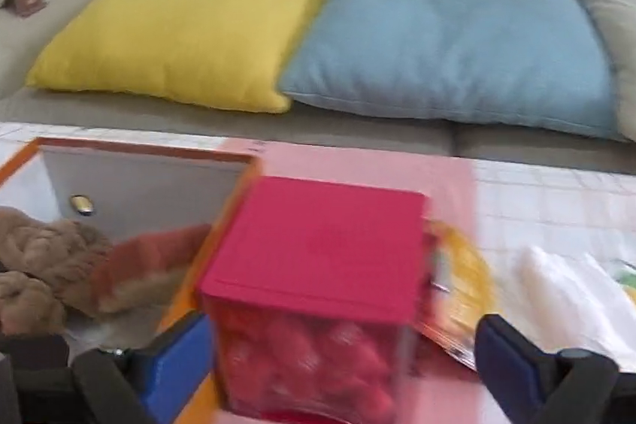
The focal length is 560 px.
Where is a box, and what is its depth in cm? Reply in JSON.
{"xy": [310, 288], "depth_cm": 29.7}
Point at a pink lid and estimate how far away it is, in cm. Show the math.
Location: (306, 247)
Edge pixels: (223, 237), (423, 261)
Size in pixels = √((423 − 223)² + (261 − 237)²) = 201 px
True size ≈ 11.7 cm
Depth = focal length × true size / size in pixels = 560 × 11.7 / 201 = 32.6 cm
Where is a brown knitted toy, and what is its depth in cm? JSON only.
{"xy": [59, 254], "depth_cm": 40.1}
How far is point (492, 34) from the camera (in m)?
0.67
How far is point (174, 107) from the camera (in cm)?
73.3
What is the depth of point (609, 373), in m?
0.08
